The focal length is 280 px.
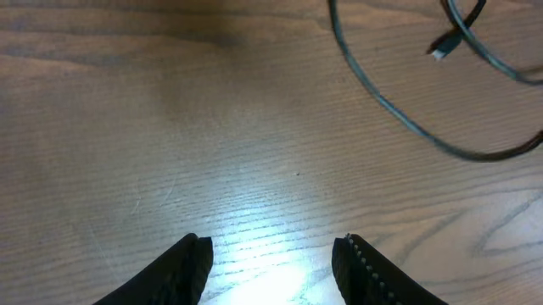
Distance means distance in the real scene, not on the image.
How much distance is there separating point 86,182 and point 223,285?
0.13 meters

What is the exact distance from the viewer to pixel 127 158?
0.20m

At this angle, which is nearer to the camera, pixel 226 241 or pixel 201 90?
pixel 201 90

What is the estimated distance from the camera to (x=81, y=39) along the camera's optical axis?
7.05 inches

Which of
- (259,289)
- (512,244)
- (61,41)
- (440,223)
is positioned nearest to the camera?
(61,41)

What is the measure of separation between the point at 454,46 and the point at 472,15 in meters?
0.03

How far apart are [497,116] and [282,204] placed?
22.3 cm

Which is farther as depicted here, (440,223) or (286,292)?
(440,223)

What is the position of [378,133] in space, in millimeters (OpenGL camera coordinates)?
(90, 17, -235)

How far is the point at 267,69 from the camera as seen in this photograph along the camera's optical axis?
208 millimetres

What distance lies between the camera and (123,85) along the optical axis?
0.618 feet

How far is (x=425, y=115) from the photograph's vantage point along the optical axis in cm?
24.3

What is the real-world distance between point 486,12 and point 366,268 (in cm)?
28.1

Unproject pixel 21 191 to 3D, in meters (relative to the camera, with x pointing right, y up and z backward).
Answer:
(-0.170, -0.026, -0.184)

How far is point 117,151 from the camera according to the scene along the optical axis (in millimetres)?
194

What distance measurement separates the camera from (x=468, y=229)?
272mm

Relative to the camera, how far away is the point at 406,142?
0.796ft
